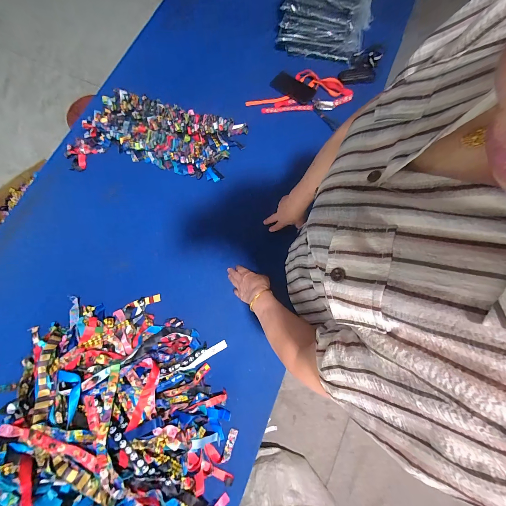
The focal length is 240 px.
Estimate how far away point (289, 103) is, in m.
0.904
